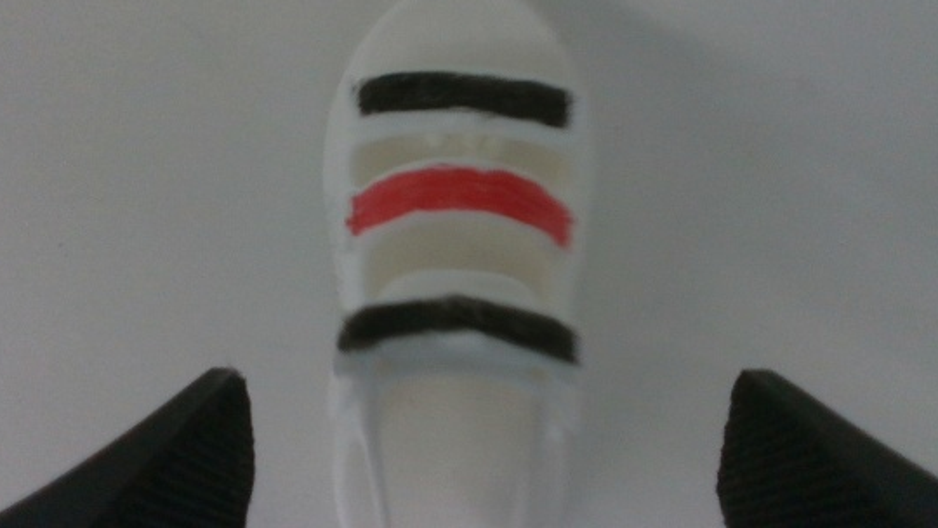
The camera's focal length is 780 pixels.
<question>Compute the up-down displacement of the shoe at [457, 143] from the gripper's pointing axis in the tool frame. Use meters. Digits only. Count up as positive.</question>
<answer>0.027</answer>
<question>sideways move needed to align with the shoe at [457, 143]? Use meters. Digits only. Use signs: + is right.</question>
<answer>-0.005</answer>
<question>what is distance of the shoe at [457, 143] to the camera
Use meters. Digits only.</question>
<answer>0.166</answer>
